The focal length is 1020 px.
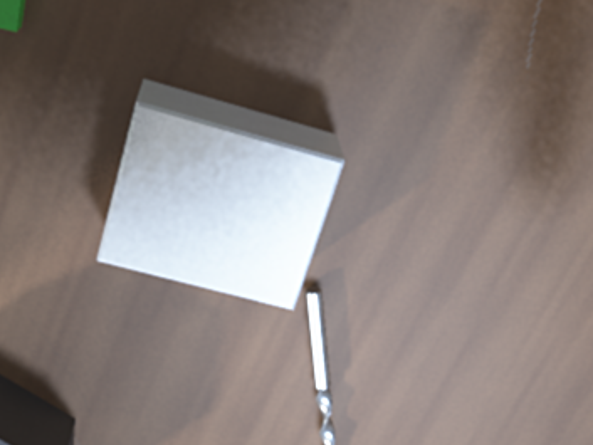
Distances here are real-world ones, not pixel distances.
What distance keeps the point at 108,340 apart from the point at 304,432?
0.155 feet

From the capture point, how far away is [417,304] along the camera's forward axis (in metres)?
0.210

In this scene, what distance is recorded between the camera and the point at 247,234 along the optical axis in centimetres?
18.4

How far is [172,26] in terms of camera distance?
186 mm

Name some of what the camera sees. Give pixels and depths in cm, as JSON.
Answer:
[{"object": "block", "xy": [220, 195], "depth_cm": 18.1}]

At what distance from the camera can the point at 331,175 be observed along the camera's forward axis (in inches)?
7.12

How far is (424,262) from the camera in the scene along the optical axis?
0.207 metres

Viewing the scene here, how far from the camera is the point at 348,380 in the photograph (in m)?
0.216

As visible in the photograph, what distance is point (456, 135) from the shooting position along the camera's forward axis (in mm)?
197

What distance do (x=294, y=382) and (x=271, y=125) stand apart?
0.194ft

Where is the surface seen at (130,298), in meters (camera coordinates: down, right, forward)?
(0.015, -0.034, 0.206)

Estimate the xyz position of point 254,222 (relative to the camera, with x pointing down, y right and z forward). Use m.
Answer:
(0.000, -0.008, 0.183)

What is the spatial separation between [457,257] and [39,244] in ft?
0.274

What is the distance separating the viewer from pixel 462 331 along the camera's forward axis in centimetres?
21.3
